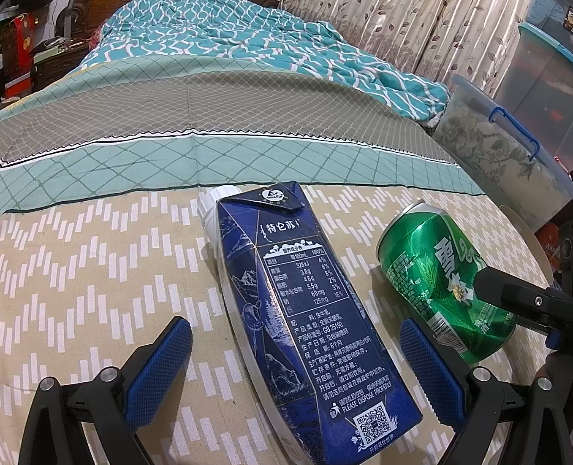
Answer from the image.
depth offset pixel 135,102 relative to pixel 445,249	13.7 centimeters
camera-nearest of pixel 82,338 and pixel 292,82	pixel 82,338
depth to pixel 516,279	9.7 centimeters
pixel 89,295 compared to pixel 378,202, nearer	pixel 89,295
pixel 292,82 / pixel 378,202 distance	31.8 centimeters
